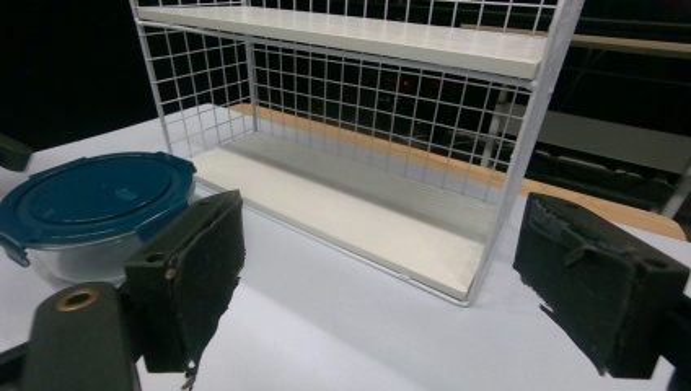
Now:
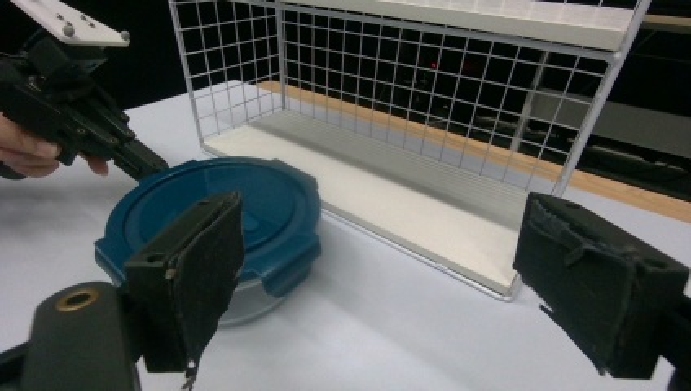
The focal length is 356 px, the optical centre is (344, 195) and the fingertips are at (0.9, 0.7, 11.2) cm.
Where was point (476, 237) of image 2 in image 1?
[438, 248]
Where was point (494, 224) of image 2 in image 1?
[454, 235]
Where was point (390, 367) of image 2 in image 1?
[352, 372]
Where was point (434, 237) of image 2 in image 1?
[397, 249]
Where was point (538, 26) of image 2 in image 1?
[471, 59]
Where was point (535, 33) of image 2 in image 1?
[469, 64]
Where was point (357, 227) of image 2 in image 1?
[324, 242]
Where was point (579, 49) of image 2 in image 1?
[505, 78]
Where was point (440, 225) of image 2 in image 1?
[403, 238]
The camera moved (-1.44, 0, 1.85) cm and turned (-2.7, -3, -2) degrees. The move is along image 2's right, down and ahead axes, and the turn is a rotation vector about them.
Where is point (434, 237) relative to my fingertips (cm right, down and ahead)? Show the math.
In image 1: (397, 249)
Lens distortion: small
Without the rotation = (397, 249) rotated by (2.7, 3, 2) degrees = (414, 235)
Shift in x = 414 - 434 = -20 px
Pixels from centre = 414 - 344 = 70 px
Depth = (focal length * move right - pixels from centre * move ahead) / shift = (356 * (-1.44) - 70 * 1.85) / (-20) = (-512.64 - 129.5) / (-20) = -642.14 / (-20) = 32.1 cm
Right of the camera = (x - centre x) * depth / focal length = (434 - 344) * 32.1 / 356 = 8.1 cm
Down from the camera = (y - centre y) * depth / focal length = (237 - 195) * 32.1 / 356 = 3.8 cm
Offset = (right, down, depth) - fingertips = (8.1, 3.8, 32.1) - (0.9, 0.7, 11.2) = (7.2, 3.1, 20.9) cm
Between the fingers? no
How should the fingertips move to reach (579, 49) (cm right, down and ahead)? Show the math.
In image 1: (505, 78)
Lens distortion: small
Without the rotation = (505, 78) rotated by (2.7, 3, 2) degrees = (535, 62)
Shift in x = 535 - 579 = -44 px
Pixels from centre = 535 - 344 = 191 px
Depth = (focal length * move right - pixels from centre * move ahead) / shift = (356 * (-1.44) - 191 * 1.85) / (-44) = (-512.64 - 353.35) / (-44) = -865.99 / (-44) = 19.7 cm
Right of the camera: about 13.1 cm
Down from the camera: about -8.2 cm
Offset = (right, down, depth) - fingertips = (13.1, -8.2, 19.7) - (0.9, 0.7, 11.2) = (12.2, -8.9, 8.5) cm
Between the fingers? no
